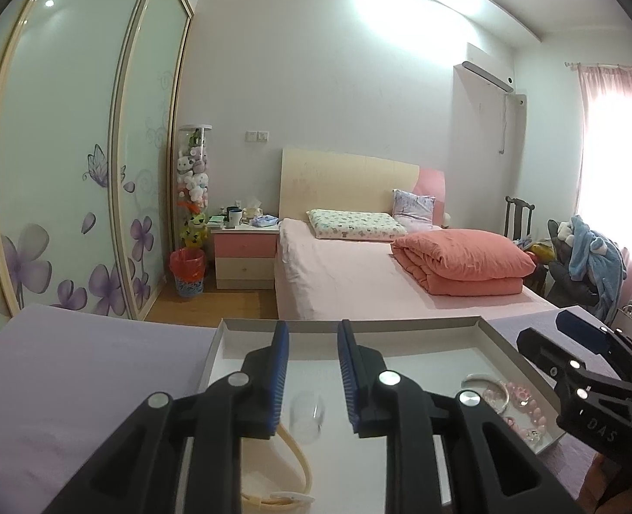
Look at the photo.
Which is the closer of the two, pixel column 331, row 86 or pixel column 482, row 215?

Pixel column 331, row 86.

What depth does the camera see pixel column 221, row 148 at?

1.84 m.

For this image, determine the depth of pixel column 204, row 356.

0.25 m.

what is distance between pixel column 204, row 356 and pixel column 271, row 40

2.30 m.

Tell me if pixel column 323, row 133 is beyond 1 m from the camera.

Yes.

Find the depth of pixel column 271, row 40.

1.60 m.

